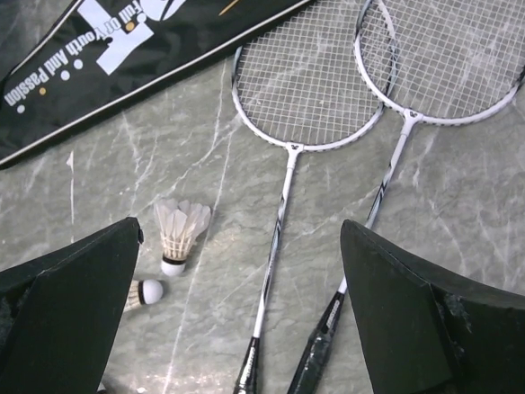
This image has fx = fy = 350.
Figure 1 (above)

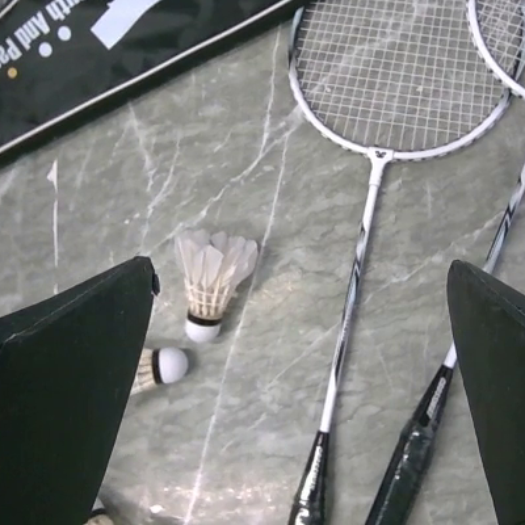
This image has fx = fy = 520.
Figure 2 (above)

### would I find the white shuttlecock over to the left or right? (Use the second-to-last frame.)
Left

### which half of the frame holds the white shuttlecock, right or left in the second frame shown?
Left

